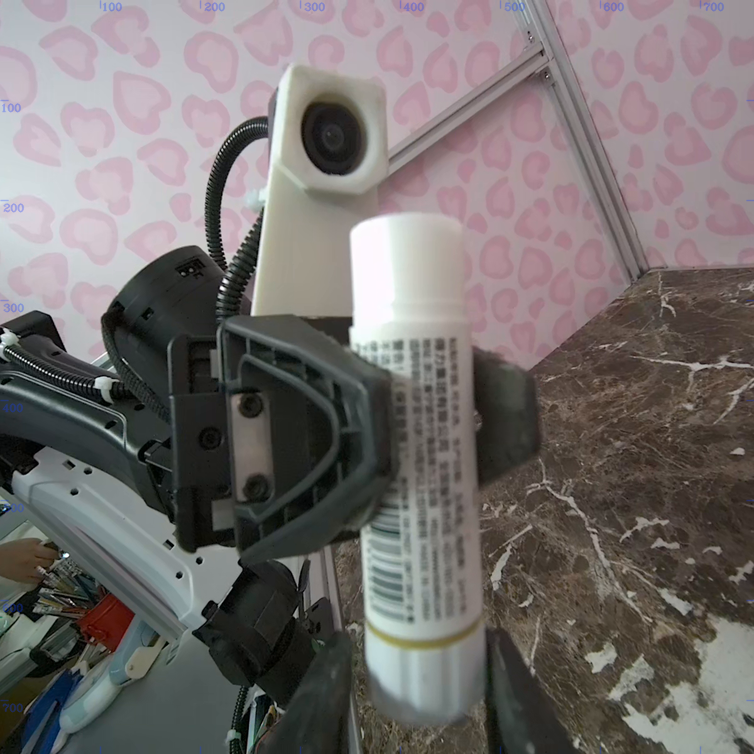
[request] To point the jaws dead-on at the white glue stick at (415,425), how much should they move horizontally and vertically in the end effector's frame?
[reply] Right 0.1 cm; up 4.5 cm.
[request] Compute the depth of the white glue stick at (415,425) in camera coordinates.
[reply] 7.8 cm.
